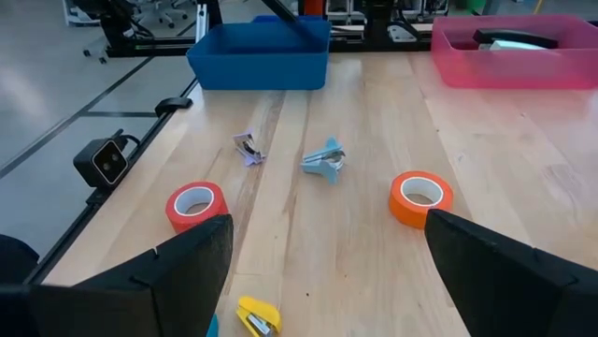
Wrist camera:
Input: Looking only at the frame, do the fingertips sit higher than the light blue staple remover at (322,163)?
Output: No.
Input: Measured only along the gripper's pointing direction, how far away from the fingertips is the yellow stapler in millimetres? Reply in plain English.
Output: Along the gripper's pointing direction, the yellow stapler lies ahead of the fingertips by 86mm.
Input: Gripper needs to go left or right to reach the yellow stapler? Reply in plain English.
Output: In the photo, the yellow stapler is found to the left of the gripper.
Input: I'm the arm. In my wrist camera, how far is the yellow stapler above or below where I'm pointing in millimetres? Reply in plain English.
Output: On the wrist cam picture, the yellow stapler is away from where the fingers aim, vertically, by 134mm down.
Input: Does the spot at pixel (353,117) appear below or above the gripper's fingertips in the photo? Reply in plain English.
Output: The spot at pixel (353,117) appears above the gripper's fingertips in the photo.
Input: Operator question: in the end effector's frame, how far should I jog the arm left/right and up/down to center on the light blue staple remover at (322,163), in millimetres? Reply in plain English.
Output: Aligning the claw with the light blue staple remover at (322,163) in gripper coordinates takes 15mm right and 62mm down.
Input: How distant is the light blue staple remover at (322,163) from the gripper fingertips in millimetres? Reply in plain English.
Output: Distance from the fingertips to the light blue staple remover at (322,163): 249mm.
